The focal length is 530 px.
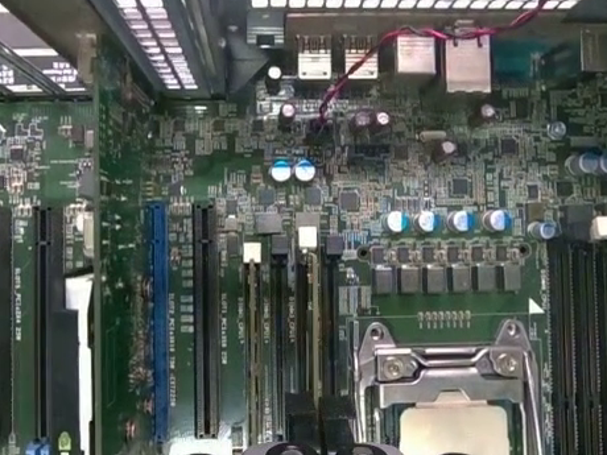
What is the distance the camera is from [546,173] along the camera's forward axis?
8.66 inches

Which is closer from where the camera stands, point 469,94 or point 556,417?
point 469,94

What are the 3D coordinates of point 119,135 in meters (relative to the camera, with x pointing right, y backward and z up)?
(-0.055, -0.153, 0.028)

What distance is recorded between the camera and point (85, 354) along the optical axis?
0.447 ft

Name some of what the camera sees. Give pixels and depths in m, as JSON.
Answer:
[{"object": "shiny metal square", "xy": [453, 431], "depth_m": 0.207}]

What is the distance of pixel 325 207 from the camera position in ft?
0.70

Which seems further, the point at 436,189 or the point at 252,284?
the point at 436,189

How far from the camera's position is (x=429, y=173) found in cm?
21.6

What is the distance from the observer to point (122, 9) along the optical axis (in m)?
0.12

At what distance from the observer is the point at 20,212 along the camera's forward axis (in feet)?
0.66

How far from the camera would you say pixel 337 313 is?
0.21m

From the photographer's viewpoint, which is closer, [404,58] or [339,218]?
[404,58]

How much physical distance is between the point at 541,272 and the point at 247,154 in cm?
13.0

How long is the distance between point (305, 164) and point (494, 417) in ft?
0.41

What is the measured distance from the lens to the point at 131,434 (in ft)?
0.53

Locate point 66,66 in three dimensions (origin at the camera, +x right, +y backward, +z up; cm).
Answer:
(-7.9, -17.0, 5.4)

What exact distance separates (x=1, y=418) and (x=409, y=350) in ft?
0.53

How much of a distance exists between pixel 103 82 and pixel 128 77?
0.02 meters
